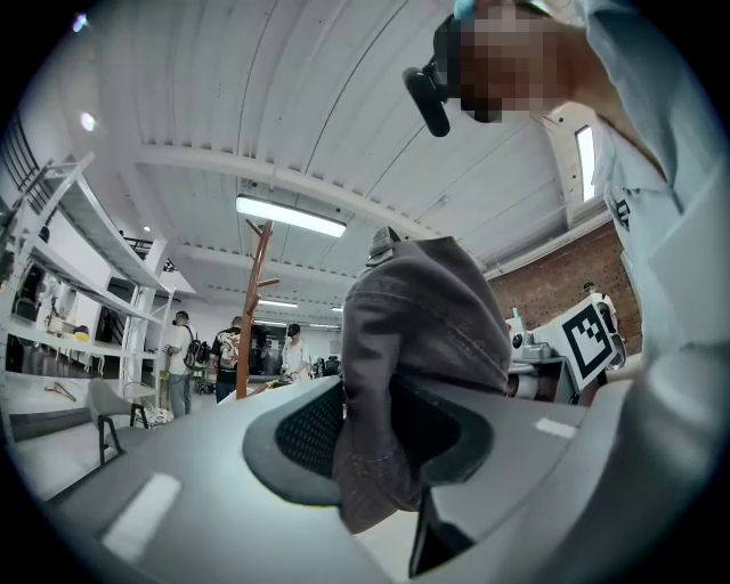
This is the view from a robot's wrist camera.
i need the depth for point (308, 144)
1.28 m
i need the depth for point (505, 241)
2.65 m
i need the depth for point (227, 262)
2.68 m
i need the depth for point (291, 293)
4.65 m
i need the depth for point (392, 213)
2.10 m
